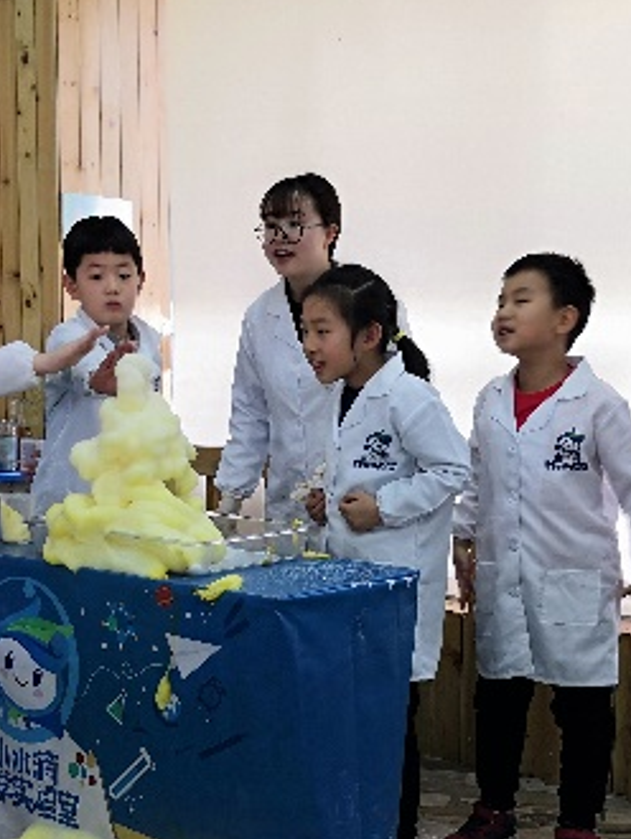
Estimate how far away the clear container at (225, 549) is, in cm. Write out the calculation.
Edge pixels: (112, 555), (315, 538)
Actual size ≈ 34.8 cm
Apparent size = √((315 − 112)² + (555 − 538)²) = 204 px
Focal length ≈ 1310 px
Distance = focal length × actual size ÷ apparent size = 1310 × 34.8 ÷ 204 = 223.5 cm
